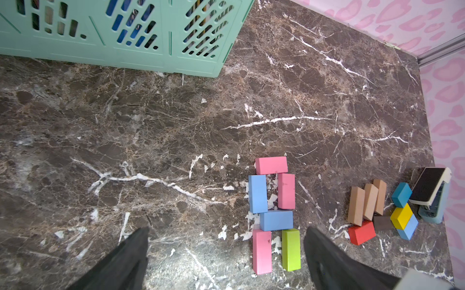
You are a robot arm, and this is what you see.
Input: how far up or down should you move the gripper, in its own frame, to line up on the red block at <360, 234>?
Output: down: 226 mm
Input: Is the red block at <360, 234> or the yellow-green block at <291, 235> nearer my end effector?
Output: yellow-green block
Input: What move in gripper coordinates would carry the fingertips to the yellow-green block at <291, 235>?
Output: right: 115 mm, down: 178 mm, forward: 128 mm
